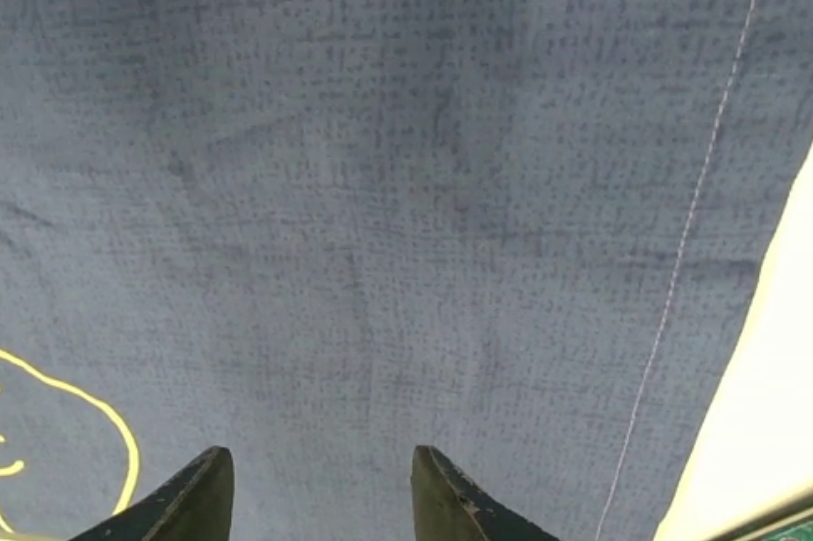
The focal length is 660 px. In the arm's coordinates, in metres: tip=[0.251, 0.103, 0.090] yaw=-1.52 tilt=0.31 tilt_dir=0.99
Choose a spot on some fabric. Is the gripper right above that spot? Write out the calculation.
Fabric: pixel (321, 216)
Spot straight below the gripper: (383, 282)
Error right in the picture ≈ -0.020 m
Error up in the picture ≈ 0.020 m
Picture right, in the arm's axes = (cos(yaw), sin(yaw)) = (cos(-1.52), sin(-1.52)) = (0.051, -0.999)
Picture up, in the arm's axes = (-sin(yaw), cos(yaw)) = (0.999, 0.051)
Move = error right * picture right + error up * picture up = -0.020 * (0.051, -0.999) + 0.020 * (0.999, 0.051) = (0.019, 0.021) m
Target = tip + move = (0.251, 0.103) + (0.019, 0.021) = (0.270, 0.124) m
Length of the move = sqrt(0.019^2 + 0.021^2) = 0.028 m
Lined up (within 0.02 m)? 0.028 >= 0.02, so no
